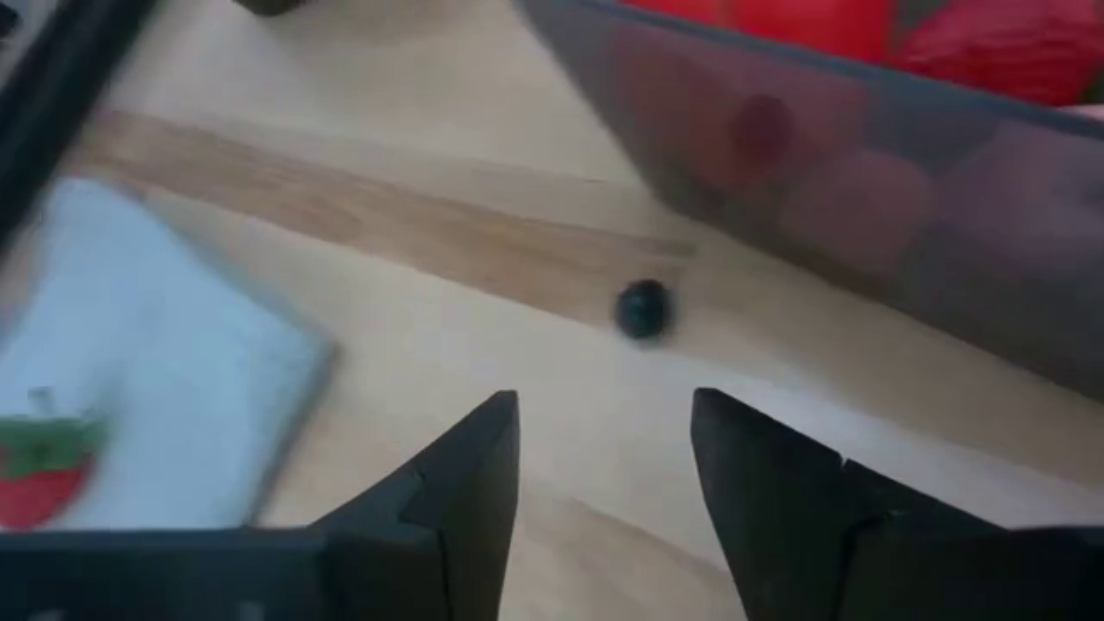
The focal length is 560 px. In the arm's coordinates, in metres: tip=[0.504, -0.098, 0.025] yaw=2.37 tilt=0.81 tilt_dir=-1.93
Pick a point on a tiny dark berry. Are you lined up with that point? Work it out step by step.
Tiny dark berry: at (642, 309)
Going straight down, the gripper lands at: (654, 436)
Gap right in the picture ≈ -0.001 m
Gap up in the picture ≈ 0.033 m
Picture right, in the arm's axes = (cos(yaw), sin(yaw)) = (cos(2.37), sin(2.37)) = (-0.717, 0.697)
Picture up, in the arm's axes = (-sin(yaw), cos(yaw)) = (-0.697, -0.717)
Move = gap right * picture right + gap up * picture up = -0.001 * (-0.717, 0.697) + 0.033 * (-0.697, -0.717) = (-0.022, -0.024) m
Goal = tip + move = (0.504, -0.098) + (-0.022, -0.024) = (0.482, -0.122) m
Length of the move = sqrt((-0.022)^2 + (-0.024)^2) = 0.033 m
Lined up (within 0.02 m)? 0.033 >= 0.02, so no
